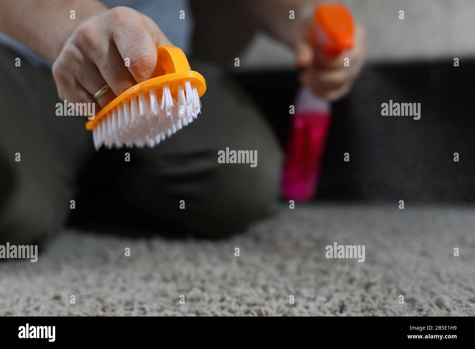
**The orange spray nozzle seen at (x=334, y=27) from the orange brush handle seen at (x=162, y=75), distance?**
About 39.7 cm.

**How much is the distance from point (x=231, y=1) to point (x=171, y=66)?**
About 64.2 cm.

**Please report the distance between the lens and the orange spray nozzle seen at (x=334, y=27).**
About 88.3 cm.

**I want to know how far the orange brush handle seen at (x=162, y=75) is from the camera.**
About 56.7 cm.

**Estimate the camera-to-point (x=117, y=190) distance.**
About 91.6 cm.

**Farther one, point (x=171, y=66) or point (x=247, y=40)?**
Point (x=247, y=40).

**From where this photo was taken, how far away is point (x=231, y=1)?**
About 116.4 cm.

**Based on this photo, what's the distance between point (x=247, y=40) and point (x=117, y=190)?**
About 45.2 cm.

